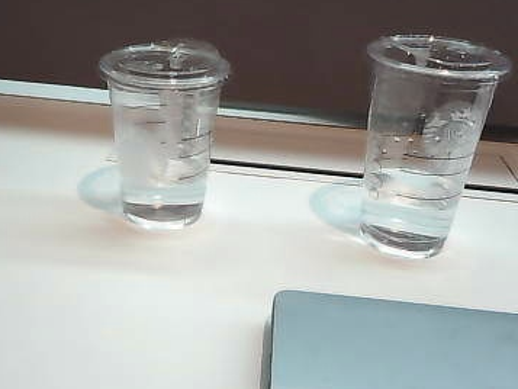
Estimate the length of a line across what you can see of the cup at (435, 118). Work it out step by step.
Actual size ≈ 15.9 cm
Edge pixels: (430, 255), (439, 38)
Apparent size = √((439 − 430)² + (255 − 38)²) = 217 px
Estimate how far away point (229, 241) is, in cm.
49.4
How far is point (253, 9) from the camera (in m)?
0.69
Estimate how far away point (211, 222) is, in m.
0.52
